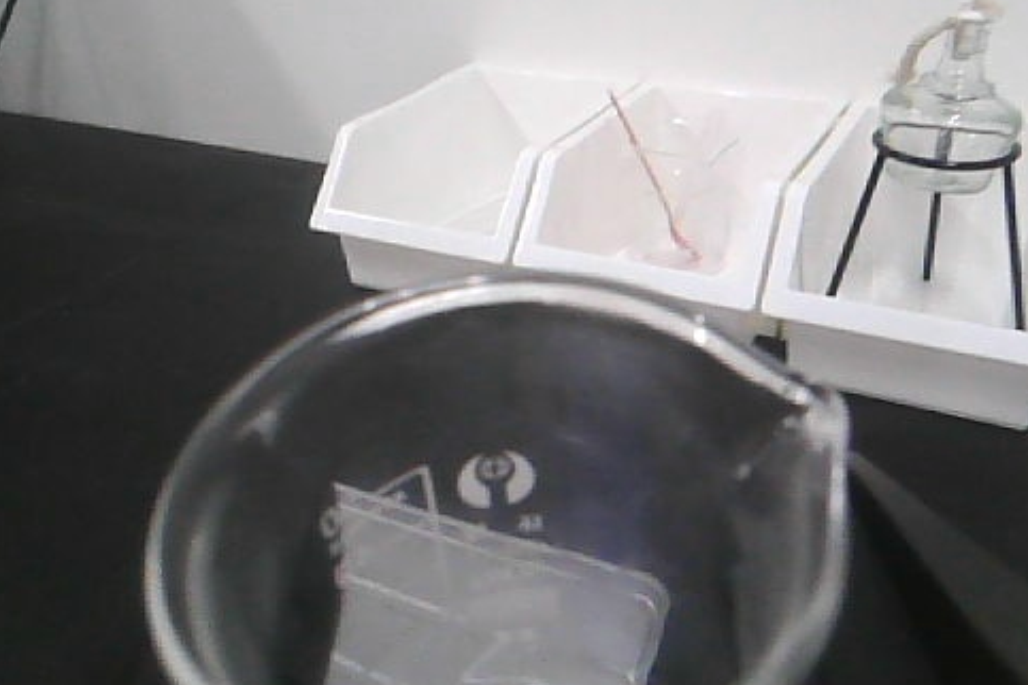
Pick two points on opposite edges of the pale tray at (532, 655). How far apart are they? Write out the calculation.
True size ≈ 3.4 cm
Edges: (339, 634), (648, 668)
Size in pixels = √((648 - 339)² + (668 - 634)²) = 311 px
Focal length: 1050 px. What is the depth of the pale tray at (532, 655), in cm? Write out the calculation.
Distance from the camera = focal length × true size / size in pixels = 1050 × 3.4 / 311 = 11.5 cm
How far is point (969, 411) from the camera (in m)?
0.58
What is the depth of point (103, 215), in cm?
89.9
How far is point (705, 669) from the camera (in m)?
0.11
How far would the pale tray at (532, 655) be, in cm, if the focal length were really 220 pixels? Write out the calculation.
Distance from the camera = focal length × true size / size in pixels = 220 × 3.4 / 311 = 2.4 cm
